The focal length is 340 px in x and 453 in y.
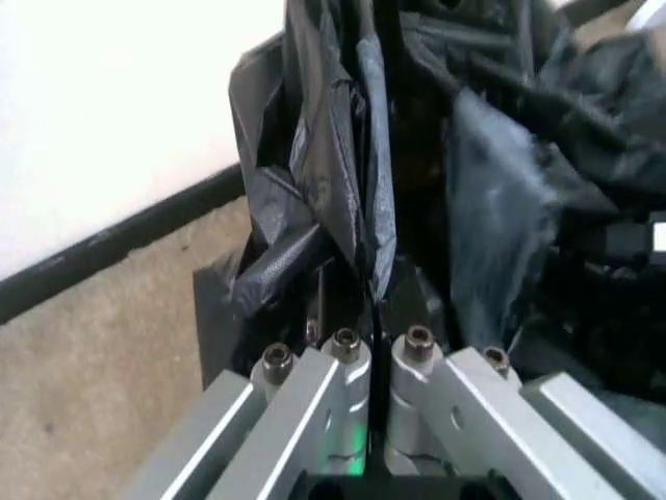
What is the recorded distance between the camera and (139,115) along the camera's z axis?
0.382 meters

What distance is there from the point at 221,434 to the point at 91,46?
36.9cm

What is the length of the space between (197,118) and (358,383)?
15.76 inches

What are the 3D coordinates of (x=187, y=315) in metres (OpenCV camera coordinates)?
(-0.202, 0.066, 0.467)

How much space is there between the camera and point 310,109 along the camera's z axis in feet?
0.402

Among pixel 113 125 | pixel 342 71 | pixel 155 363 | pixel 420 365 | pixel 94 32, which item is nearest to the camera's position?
pixel 420 365

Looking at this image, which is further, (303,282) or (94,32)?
(94,32)

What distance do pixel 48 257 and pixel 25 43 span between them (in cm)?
23.3

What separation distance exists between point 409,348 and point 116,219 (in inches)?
19.22

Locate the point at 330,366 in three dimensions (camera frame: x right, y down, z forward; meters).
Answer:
(-0.001, 0.020, 0.081)

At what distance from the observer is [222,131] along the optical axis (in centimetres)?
44.8

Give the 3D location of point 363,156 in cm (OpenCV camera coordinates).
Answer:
(1.0, -2.4, 11.2)

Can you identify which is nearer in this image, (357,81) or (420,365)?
(420,365)

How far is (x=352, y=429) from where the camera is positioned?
0.093 metres

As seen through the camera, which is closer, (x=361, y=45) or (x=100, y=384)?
(x=361, y=45)

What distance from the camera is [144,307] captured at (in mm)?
471

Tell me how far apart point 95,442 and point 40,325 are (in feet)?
0.525

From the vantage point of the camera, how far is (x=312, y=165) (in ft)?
0.407

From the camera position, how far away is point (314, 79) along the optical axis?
0.387ft

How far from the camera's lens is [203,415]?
73mm

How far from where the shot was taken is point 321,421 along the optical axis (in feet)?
0.247

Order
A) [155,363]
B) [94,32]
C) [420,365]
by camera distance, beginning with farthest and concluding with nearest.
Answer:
[155,363] → [94,32] → [420,365]

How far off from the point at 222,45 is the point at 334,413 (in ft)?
1.234
